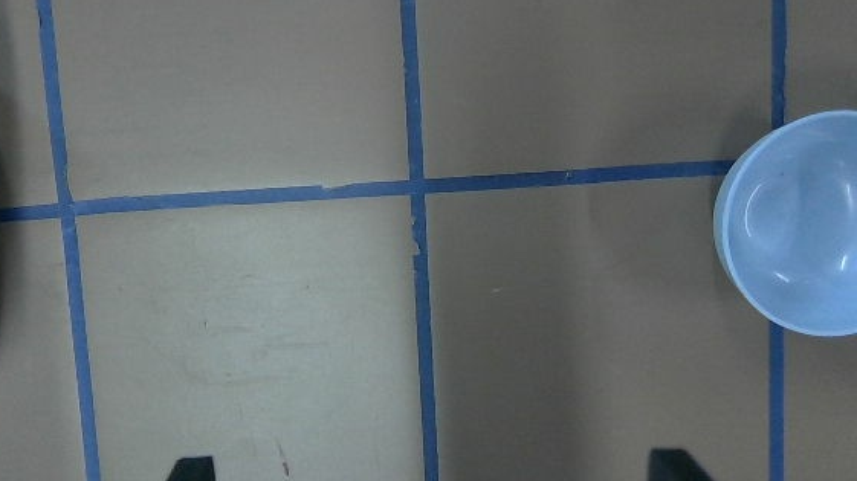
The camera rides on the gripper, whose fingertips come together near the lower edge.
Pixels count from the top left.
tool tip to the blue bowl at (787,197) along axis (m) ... 0.32
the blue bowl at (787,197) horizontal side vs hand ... right
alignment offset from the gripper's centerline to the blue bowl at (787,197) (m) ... 0.26 right, then 0.03 up
